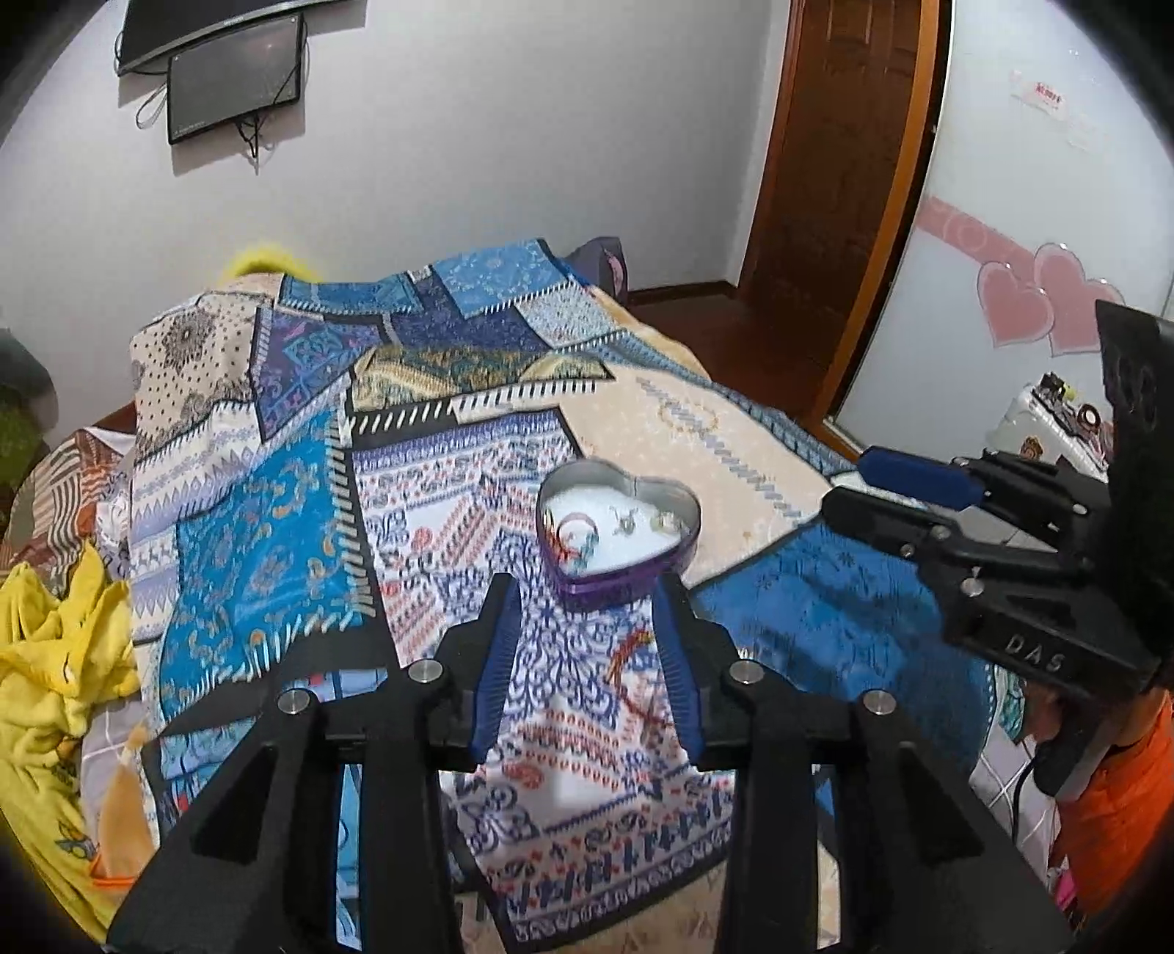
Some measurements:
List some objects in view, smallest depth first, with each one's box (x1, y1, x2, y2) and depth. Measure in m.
- purple heart-shaped box: [536, 458, 701, 612]; 0.231 m
- patchwork bedspread: [130, 241, 999, 952]; 0.271 m

